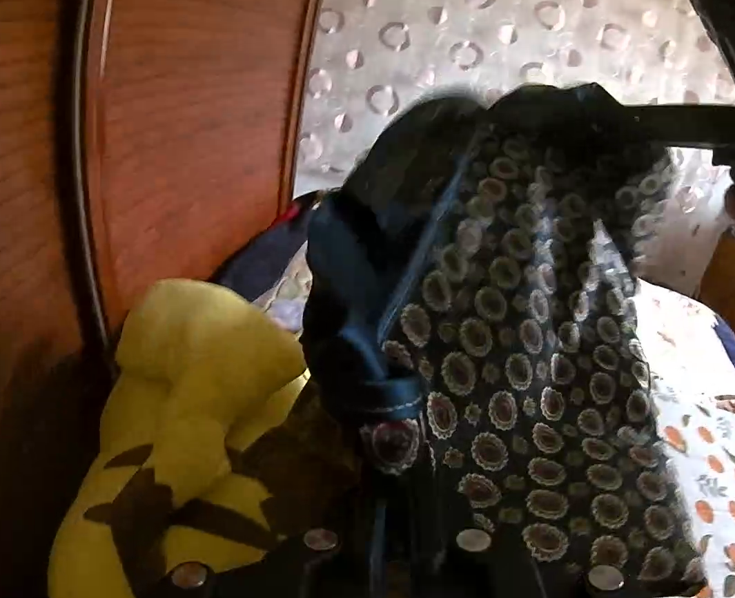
estimated 3D distance, the spot at column 280, row 210 to the spot at column 45, row 347: 77.5 cm.
the spot at column 675, row 73 vs the spot at column 45, row 347 farther: The spot at column 675, row 73.
camera distance difference the spot at column 706, row 77 vs the spot at column 250, row 34: 70.9 cm.
farther target (the spot at column 280, row 210, the spot at column 246, row 233): The spot at column 280, row 210.
camera-to-spot at column 71, row 317 distance: 42.8 cm.
true distance the spot at column 246, row 233 to the spot at column 71, row 317: 52.3 cm.
spatial distance the spot at column 706, row 77 to the spot at column 250, row 34: 203.5 cm.
